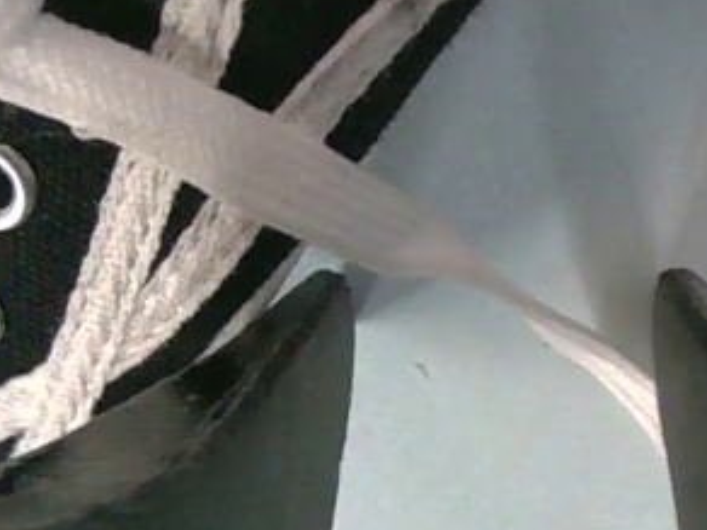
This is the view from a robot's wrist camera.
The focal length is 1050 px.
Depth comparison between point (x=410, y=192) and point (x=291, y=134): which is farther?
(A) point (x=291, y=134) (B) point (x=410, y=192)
B

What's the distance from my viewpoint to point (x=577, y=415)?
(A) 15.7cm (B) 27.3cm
A

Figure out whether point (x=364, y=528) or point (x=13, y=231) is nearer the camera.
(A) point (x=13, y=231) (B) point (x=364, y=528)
A

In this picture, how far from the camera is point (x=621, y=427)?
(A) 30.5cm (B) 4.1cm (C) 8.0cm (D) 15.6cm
D

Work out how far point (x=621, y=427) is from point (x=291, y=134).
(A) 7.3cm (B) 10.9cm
A

